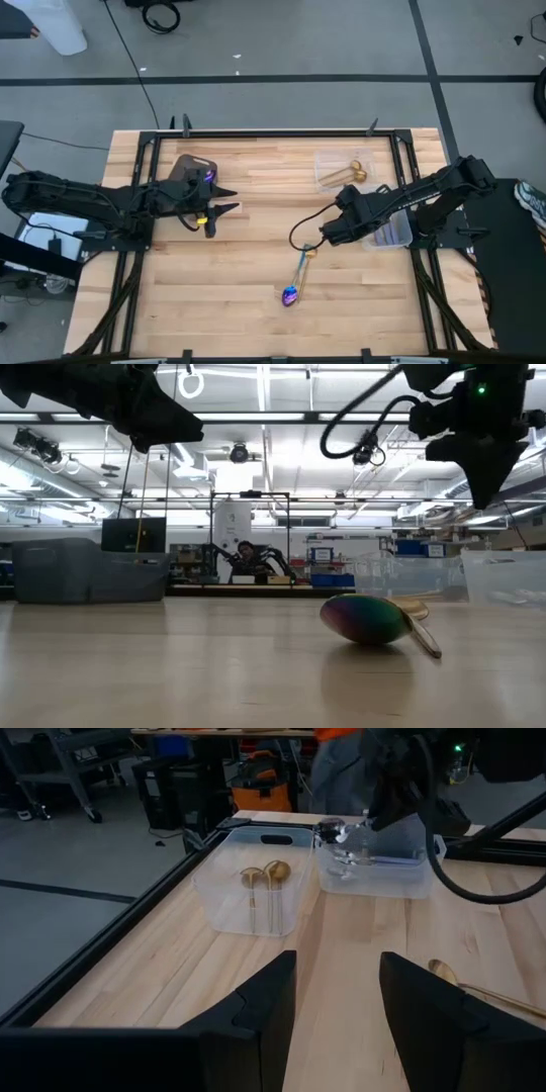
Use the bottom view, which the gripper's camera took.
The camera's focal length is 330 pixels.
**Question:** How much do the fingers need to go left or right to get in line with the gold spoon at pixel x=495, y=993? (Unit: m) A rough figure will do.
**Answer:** Probably 0.19 meters right.

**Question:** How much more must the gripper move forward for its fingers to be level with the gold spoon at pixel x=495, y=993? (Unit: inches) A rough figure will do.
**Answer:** That'd be 9 inches.

